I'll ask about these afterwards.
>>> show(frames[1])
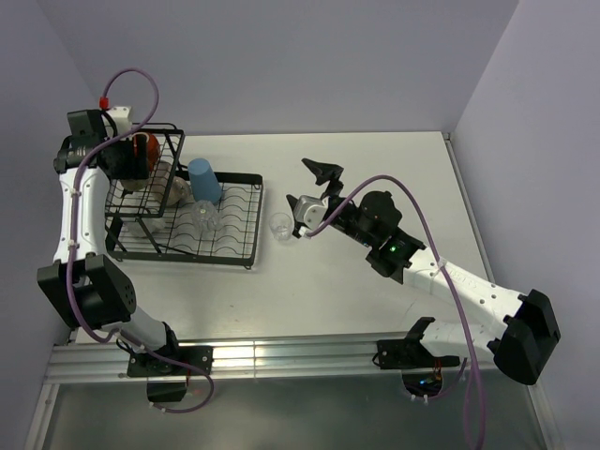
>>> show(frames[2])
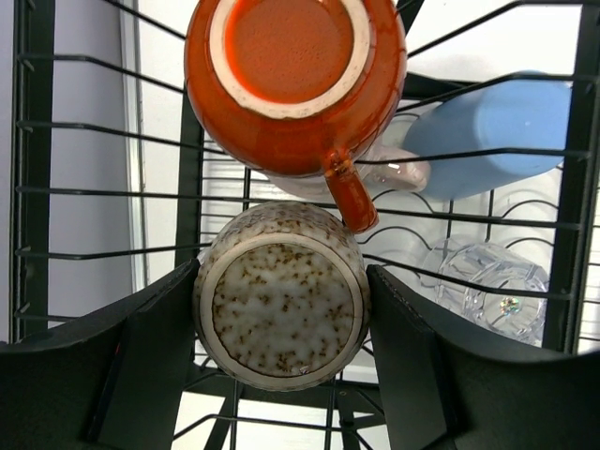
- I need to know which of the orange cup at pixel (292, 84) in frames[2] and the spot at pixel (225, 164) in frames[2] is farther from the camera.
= spot at pixel (225, 164) in frames[2]
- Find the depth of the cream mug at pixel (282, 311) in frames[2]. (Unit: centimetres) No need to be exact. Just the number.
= 13
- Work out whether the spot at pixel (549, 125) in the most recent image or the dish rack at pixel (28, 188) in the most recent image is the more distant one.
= spot at pixel (549, 125) in the most recent image
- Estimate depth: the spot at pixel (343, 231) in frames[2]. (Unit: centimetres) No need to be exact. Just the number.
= 14
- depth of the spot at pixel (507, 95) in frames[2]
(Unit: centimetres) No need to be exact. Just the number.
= 21
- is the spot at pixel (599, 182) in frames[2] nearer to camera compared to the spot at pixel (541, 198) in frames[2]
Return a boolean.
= True
